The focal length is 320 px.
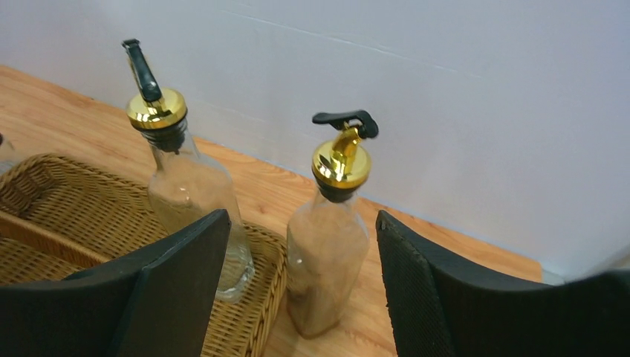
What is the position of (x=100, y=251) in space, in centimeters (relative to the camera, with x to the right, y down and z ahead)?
(-27.4, 9.7, 41.0)

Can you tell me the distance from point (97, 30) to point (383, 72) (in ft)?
1.47

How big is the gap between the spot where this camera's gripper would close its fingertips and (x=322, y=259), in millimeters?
94

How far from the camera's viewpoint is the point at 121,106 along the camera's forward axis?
1.986ft

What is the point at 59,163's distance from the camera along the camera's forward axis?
0.44 m

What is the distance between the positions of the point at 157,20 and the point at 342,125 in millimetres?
392

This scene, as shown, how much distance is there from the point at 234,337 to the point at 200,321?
0.28 meters

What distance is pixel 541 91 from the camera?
0.30 meters

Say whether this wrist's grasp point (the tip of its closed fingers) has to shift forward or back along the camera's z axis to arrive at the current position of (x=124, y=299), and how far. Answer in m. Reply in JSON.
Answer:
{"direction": "back", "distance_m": 0.080}

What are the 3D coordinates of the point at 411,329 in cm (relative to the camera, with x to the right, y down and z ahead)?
(2.9, 4.4, 9.1)

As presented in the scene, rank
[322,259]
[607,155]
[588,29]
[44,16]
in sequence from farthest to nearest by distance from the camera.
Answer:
[44,16] → [607,155] → [588,29] → [322,259]

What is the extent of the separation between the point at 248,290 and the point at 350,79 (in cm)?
28.1

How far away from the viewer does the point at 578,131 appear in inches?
12.30

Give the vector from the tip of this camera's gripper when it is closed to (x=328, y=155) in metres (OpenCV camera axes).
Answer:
(0.015, -0.032, 0.039)

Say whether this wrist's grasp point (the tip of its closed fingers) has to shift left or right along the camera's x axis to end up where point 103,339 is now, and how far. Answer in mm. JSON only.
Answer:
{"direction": "left", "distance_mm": 36}

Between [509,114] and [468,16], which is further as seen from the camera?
[509,114]

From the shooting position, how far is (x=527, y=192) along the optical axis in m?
0.38

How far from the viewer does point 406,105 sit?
36.9 centimetres

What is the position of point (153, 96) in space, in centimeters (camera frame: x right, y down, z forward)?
(-8.8, -4.4, 17.6)

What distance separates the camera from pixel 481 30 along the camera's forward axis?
0.945 ft

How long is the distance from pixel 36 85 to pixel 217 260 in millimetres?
759

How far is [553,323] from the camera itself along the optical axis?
41mm

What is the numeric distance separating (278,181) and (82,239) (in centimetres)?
27.9

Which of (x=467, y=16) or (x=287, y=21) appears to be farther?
(x=287, y=21)

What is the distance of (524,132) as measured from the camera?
1.095 feet

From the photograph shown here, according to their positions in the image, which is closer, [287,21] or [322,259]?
[322,259]

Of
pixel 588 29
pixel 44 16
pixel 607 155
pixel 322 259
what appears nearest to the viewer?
pixel 322 259
